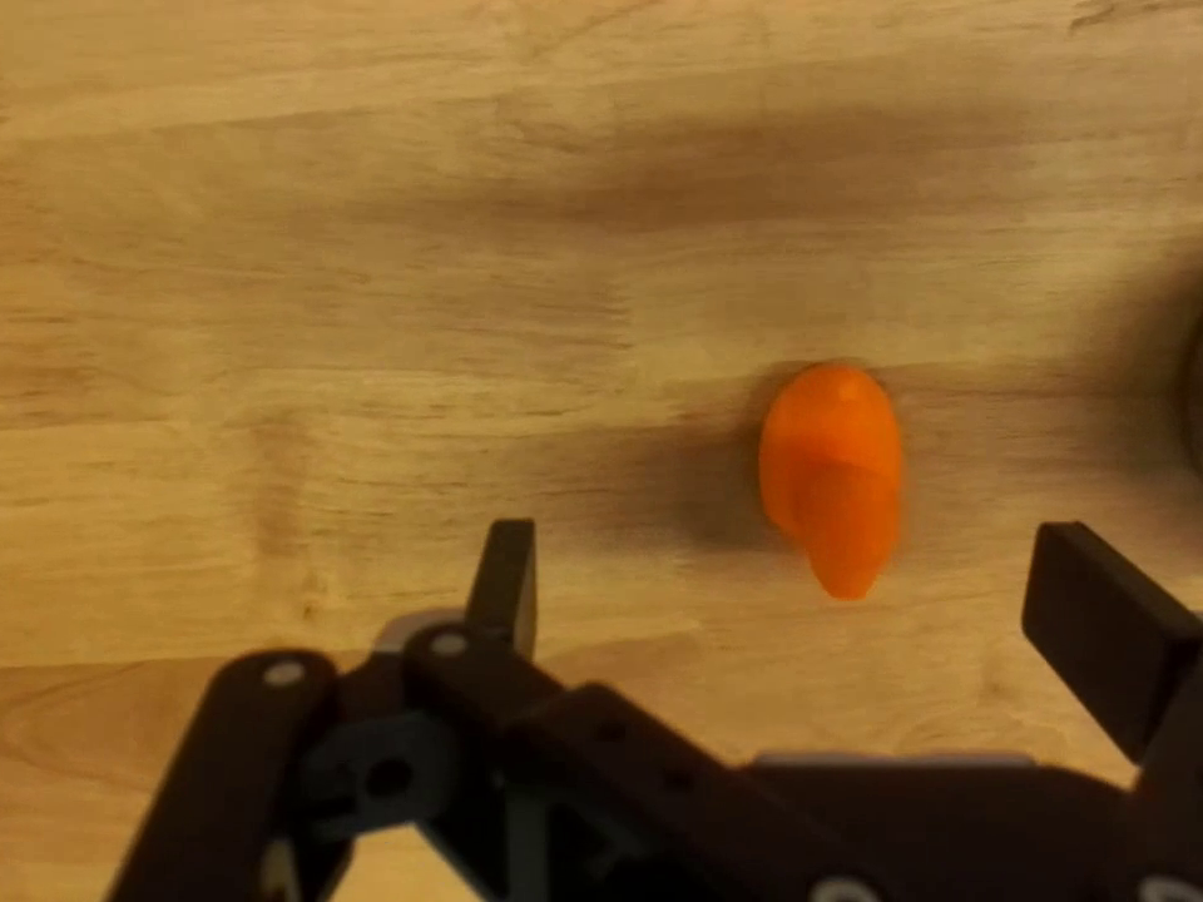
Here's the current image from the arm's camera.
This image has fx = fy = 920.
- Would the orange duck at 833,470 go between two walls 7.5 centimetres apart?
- Yes.
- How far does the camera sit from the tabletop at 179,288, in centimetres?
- 24.8 centimetres.
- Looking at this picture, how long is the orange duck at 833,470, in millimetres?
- 59 millimetres.
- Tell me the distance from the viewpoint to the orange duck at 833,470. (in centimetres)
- 21.8 centimetres.
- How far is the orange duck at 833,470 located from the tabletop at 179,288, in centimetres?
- 17.9 centimetres.
